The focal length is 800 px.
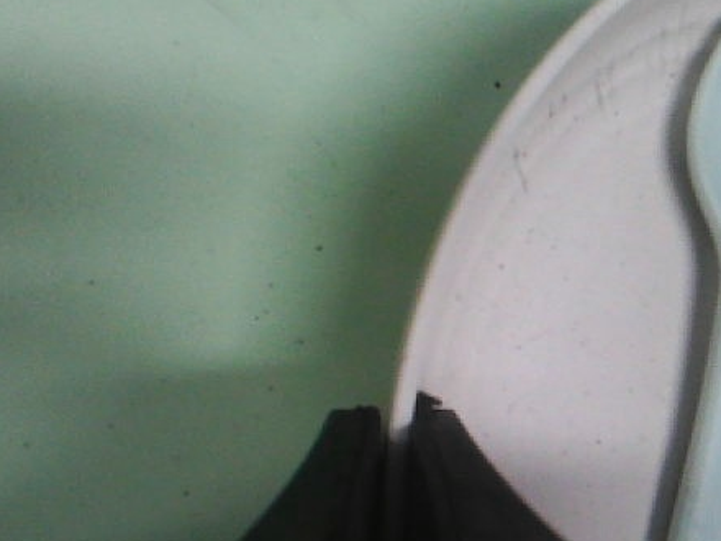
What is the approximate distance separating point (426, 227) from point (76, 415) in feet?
0.266

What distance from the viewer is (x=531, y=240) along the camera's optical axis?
0.505 ft

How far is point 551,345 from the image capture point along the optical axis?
157 millimetres

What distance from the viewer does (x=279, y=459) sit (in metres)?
0.148

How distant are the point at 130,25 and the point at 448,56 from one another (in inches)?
2.86

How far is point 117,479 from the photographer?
0.134 meters

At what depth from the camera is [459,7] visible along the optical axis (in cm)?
19.2

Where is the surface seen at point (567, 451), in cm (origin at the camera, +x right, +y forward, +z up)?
(4.1, 15.8, -3.6)

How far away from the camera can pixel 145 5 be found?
153 mm

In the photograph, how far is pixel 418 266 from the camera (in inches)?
6.77

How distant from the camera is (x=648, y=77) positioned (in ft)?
0.539

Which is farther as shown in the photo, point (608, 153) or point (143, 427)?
point (608, 153)

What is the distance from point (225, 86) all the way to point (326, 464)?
0.086 meters

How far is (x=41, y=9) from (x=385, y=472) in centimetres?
9.9

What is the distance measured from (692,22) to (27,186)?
13.1cm

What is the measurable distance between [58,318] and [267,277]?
38 millimetres

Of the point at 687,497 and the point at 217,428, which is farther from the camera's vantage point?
the point at 687,497

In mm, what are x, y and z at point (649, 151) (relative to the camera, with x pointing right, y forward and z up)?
(62, 169, 25)

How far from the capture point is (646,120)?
168 millimetres

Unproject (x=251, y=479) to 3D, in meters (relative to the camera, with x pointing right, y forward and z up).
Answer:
(-0.019, 0.145, -0.037)

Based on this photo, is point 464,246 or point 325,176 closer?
point 464,246
